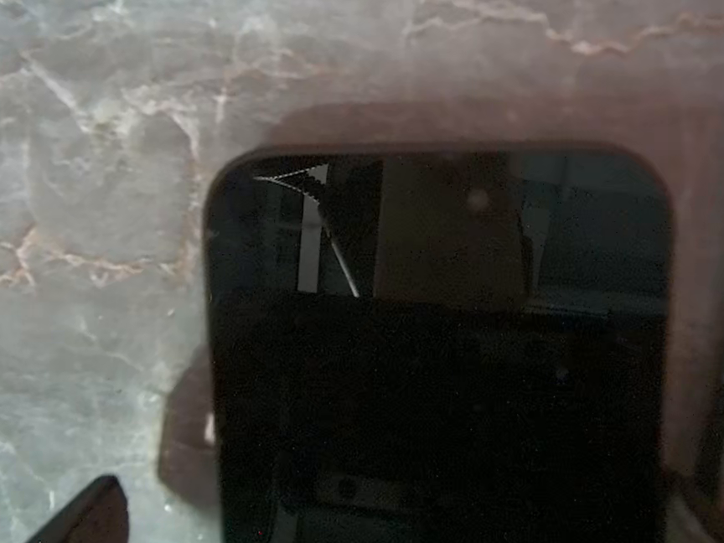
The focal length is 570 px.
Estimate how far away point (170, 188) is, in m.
0.099
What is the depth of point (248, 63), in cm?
9.5
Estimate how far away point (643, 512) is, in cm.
8.7
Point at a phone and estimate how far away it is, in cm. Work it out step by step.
Position in the image: (439, 295)
Endpoints: (214, 426), (658, 426)
Size in pixels = 658 - 214 = 444 px
Physical size ~ 7.1 cm
Distance from the camera = focal length * physical size / size in pixels = 570 * 7.1 / 444 = 9.1 cm
